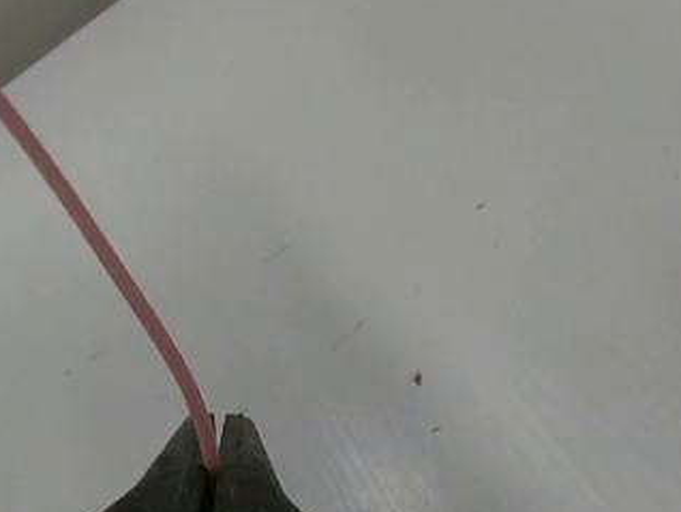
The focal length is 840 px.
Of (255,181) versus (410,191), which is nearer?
(410,191)

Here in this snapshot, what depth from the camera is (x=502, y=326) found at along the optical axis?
0.333 meters

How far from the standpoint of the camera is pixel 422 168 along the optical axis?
39.9 cm

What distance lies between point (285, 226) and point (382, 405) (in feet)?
0.379

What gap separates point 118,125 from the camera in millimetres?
515

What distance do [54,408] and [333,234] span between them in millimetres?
158

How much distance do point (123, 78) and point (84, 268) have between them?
6.17 inches

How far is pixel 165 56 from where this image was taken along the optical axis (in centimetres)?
54.1

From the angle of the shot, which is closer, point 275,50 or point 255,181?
point 255,181

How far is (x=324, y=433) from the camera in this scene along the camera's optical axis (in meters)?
0.331

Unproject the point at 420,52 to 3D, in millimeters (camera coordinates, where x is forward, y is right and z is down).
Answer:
(449, 40, -104)

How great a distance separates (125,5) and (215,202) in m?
0.240

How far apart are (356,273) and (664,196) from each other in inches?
4.99

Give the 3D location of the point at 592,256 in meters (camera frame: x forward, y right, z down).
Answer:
(0.338, 0.097, 0.001)

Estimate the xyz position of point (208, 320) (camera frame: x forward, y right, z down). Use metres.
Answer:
(0.392, -0.062, 0.030)

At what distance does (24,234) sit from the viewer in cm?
48.5

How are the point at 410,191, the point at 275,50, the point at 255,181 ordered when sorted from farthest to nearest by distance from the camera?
1. the point at 275,50
2. the point at 255,181
3. the point at 410,191

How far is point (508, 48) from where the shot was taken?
1.398ft

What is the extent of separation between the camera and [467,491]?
0.974 feet

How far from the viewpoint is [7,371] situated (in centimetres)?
42.1

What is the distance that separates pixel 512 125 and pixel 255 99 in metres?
0.152

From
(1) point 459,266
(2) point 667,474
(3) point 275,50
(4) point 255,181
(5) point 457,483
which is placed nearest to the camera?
(2) point 667,474

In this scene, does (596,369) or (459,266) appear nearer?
(596,369)
